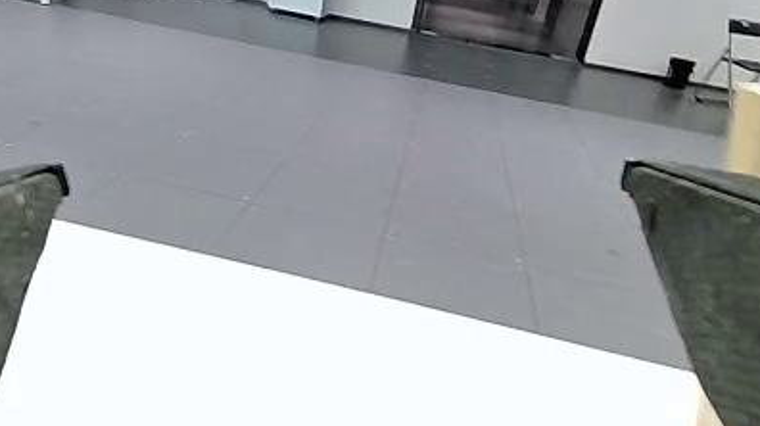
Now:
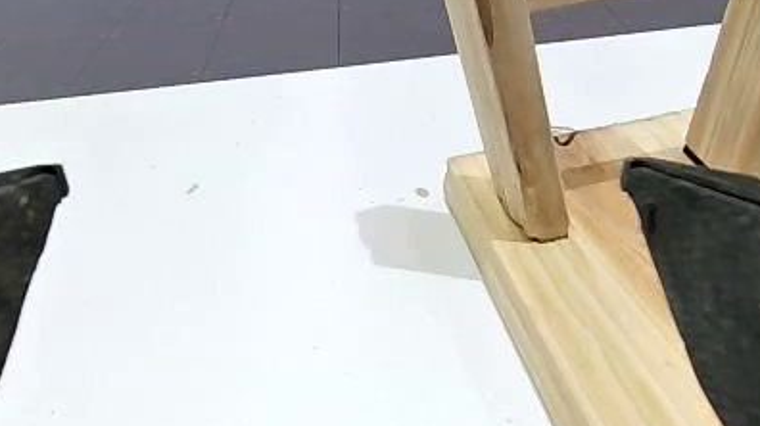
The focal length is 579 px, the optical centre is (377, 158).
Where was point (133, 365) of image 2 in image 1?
out of view
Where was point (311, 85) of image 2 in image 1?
[422, 321]
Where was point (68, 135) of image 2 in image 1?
[181, 296]
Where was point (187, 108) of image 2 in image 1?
[298, 305]
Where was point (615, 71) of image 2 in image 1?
hidden
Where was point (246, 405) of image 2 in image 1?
out of view
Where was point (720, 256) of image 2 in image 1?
on the gripper
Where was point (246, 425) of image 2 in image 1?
out of view
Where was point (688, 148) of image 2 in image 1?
out of view
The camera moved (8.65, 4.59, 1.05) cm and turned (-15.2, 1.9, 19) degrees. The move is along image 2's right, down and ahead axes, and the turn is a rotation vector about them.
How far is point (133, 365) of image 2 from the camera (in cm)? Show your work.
In image 1: out of view, so can't triangulate
Depth ≈ 25.4 cm
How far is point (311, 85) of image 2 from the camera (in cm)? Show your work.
In image 1: (422, 321)
Lens distortion: small
Without the rotation = (422, 321) rotated by (15.2, -1.9, -19) degrees = (426, 146)
Shift in x = 426 - 311 = 115 px
Pixels from centre = 426 - 377 = 49 px
Depth = (focal length · move right - pixels from centre · move ahead) / shift = (579 · 8.65 - 49 · 1.05) / 115 = (5008.35 - 51.45) / 115 = 4956.9 / 115 = 43.1 cm
